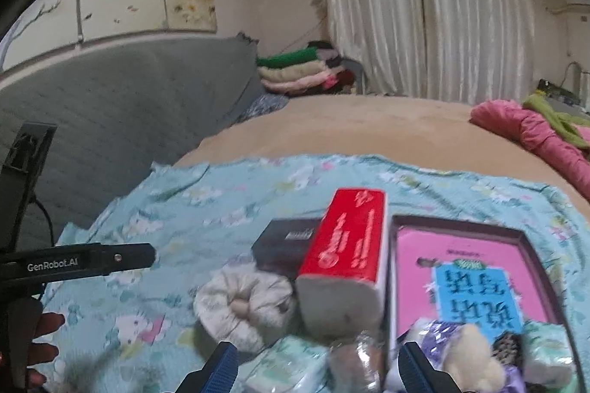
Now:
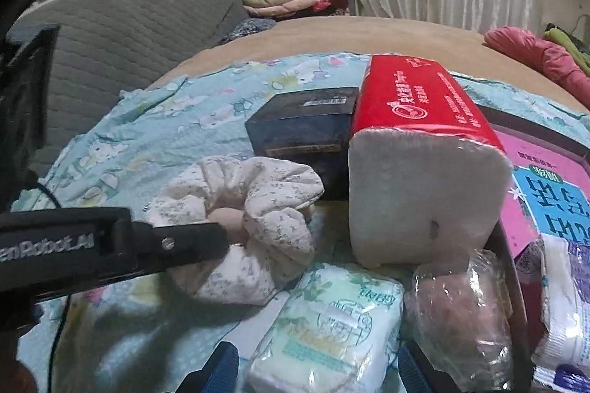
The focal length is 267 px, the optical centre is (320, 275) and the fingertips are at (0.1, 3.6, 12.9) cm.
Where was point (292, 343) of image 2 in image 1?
[267, 371]
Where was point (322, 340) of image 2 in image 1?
[281, 370]
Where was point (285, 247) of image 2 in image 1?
[269, 326]
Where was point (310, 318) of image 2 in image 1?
[277, 360]
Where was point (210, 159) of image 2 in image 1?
[229, 272]
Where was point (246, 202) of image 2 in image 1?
[249, 300]
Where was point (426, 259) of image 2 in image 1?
[344, 334]
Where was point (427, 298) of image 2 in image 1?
[335, 355]
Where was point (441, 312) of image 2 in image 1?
[340, 362]
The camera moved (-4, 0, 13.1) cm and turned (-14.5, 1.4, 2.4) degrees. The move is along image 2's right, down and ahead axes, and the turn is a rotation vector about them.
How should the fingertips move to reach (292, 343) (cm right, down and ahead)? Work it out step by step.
Match in image 1: (267, 371)
Lens distortion: too large to triangulate
Depth ≈ 11.3 cm
Right of the camera = (x - centre x) × depth / focal length = (292 - 320) × 11.3 / 267 = -1.2 cm
Down from the camera = (y - centre y) × depth / focal length = (343 - 275) × 11.3 / 267 = 2.9 cm
From the fingertips = (right, down, depth) - fingertips = (-1.2, 2.9, 11.3) - (0.1, 3.6, 12.9) = (-1.3, -0.7, -1.6) cm
Would closing now pinch that exact spot? maybe
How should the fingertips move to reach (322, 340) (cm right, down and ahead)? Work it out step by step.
Match in image 1: (281, 370)
Lens distortion: too large to triangulate
Depth ≈ 11.3 cm
Right of the camera = (x - centre x) × depth / focal length = (322 - 320) × 11.3 / 267 = 0.1 cm
Down from the camera = (y - centre y) × depth / focal length = (340 - 275) × 11.3 / 267 = 2.8 cm
From the fingertips = (right, down, depth) - fingertips = (0.1, 2.8, 11.3) - (0.1, 3.6, 12.9) = (0.0, -0.8, -1.6) cm
Would closing now pinch that exact spot? maybe
